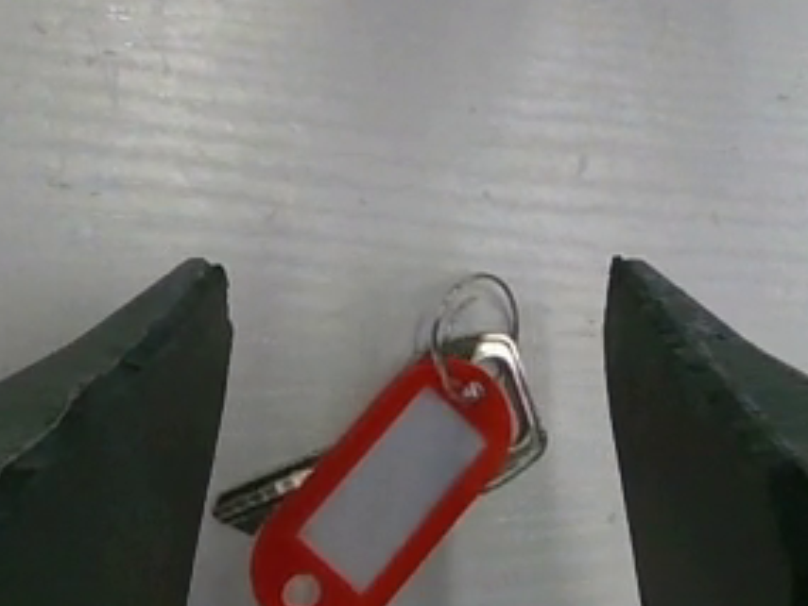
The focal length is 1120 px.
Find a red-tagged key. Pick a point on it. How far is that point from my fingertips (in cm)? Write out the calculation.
Where the fingertips would meet: at (421, 284), depth ≈ 14.9 cm
Red-tagged key: at (341, 547), depth ≈ 16.9 cm
Ahead = object depth - fingertip depth = 16.9 - 14.9 = 2.0 cm
Right of the fingertips ≈ -1.2 cm
Down from the fingertips ≈ 4.3 cm
Total distance = sqrt(ahead^2 + right^2 + down^2) = sqrt(2.0^2 + (-1.2)^2 + 4.3^2) = 4.9 cm
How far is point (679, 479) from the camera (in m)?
0.109
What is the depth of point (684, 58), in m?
0.196
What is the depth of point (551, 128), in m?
0.187
